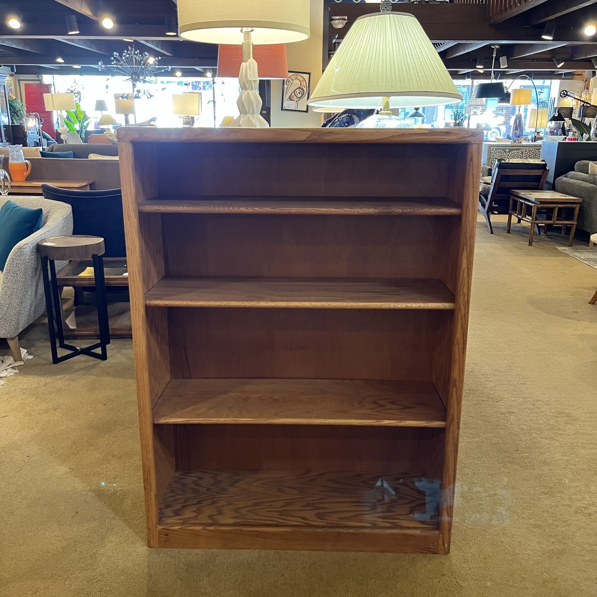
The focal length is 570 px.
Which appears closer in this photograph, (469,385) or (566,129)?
(469,385)

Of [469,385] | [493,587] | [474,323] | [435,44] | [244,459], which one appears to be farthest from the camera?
[435,44]

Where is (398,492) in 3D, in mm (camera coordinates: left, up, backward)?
(-360, -697, -2043)

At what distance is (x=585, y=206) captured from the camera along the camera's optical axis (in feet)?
21.1

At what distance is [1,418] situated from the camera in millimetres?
2682

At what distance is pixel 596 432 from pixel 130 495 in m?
2.05

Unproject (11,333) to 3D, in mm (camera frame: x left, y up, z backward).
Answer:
(1611, -198, -3191)

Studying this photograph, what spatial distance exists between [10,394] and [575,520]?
8.64 ft

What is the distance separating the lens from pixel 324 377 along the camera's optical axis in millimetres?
2086

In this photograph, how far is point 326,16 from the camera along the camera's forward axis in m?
4.25

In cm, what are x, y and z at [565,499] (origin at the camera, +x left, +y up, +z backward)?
(-100, -75, -213)

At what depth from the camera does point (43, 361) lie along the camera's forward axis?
3.31 meters

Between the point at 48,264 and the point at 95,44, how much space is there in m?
9.61

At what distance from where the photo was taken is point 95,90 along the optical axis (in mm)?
16328

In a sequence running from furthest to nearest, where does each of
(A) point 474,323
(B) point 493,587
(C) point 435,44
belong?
(C) point 435,44, (A) point 474,323, (B) point 493,587

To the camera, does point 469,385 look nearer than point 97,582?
No

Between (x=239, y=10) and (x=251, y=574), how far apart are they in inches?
64.5

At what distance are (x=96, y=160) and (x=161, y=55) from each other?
8.13 meters

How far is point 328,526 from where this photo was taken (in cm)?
188

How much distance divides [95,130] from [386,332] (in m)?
14.4

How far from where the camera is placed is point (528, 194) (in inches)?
256

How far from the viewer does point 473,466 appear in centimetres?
235

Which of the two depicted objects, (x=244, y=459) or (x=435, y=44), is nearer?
(x=244, y=459)
